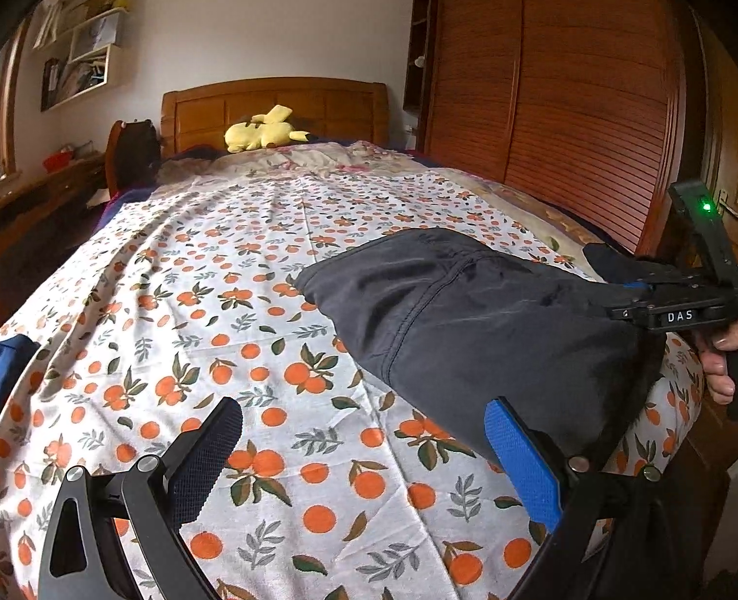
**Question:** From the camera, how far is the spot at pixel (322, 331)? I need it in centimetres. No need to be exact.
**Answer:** 32 cm.

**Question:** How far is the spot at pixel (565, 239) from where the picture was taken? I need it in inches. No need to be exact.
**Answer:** 24 in.

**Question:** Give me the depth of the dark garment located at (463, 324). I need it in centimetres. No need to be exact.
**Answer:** 22 cm.

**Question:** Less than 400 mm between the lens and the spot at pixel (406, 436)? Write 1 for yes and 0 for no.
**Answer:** 1

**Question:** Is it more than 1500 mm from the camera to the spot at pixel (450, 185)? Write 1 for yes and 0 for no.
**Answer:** 0

